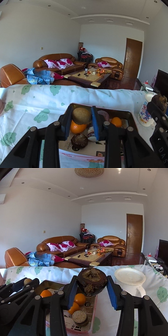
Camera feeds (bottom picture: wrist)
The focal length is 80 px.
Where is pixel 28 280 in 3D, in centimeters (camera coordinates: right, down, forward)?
(-12.4, 5.8, 13.4)

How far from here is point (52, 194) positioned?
252.1 centimetres

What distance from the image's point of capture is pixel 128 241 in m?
3.65

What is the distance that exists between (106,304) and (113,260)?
9.235 feet

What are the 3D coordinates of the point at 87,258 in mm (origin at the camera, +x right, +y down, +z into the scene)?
(73, 129, 1641)

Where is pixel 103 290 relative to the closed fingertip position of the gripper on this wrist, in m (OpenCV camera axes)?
(0.058, 0.101, 0.139)

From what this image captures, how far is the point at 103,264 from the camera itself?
63.96 inches

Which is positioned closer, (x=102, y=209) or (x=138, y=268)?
(x=138, y=268)

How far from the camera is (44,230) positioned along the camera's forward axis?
2625mm

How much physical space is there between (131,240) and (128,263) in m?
1.67

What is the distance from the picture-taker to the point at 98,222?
4.17m

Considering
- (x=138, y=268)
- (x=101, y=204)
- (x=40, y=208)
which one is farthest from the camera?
(x=101, y=204)

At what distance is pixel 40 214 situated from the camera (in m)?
2.35

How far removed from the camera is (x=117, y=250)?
2.94m

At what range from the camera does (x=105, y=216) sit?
154.00 inches

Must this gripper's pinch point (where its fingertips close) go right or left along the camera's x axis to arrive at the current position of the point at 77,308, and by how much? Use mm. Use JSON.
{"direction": "left", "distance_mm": 33}

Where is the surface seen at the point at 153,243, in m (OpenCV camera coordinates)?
(2.398, -0.358, 1.953)

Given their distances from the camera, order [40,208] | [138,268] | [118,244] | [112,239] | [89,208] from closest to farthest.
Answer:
1. [138,268]
2. [40,208]
3. [118,244]
4. [112,239]
5. [89,208]

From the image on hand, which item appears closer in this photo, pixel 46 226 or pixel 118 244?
pixel 46 226

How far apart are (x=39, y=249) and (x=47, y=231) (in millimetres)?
865

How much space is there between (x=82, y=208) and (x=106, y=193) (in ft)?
6.49

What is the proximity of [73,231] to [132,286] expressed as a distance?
4162 millimetres

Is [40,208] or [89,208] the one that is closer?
[40,208]

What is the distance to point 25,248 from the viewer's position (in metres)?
2.05

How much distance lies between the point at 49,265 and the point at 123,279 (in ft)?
4.10

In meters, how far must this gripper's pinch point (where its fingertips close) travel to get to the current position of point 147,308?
0.10

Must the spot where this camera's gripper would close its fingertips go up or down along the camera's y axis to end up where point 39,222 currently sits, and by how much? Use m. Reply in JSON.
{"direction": "up", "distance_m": 1.101}
